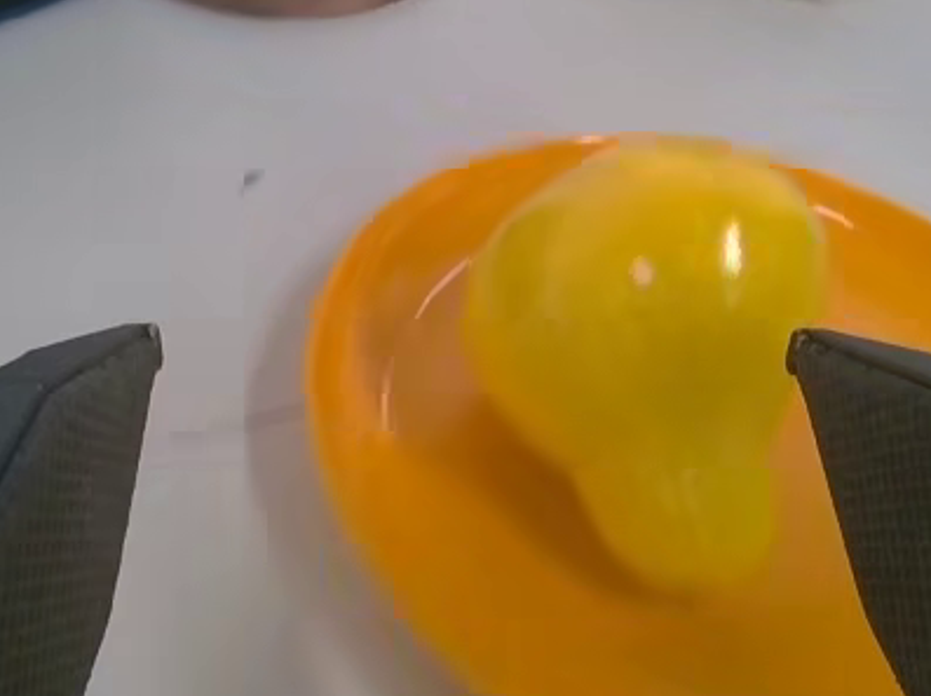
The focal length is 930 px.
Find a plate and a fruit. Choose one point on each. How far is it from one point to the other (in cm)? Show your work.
Plate: pixel (427, 486), depth: about 19.3 cm
Fruit: pixel (636, 303), depth: about 16.5 cm
Difference in the image plane: about 5.3 cm
Depth difference = 19.3 - 16.5 = 2.8 cm
Total distance = sqrt(difference in the image plane^2 + depth difference^2) = sqrt(5.3^2 + 2.8^2) = 6.0 cm
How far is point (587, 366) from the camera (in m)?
0.17
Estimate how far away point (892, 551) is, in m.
0.08
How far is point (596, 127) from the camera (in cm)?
31.8
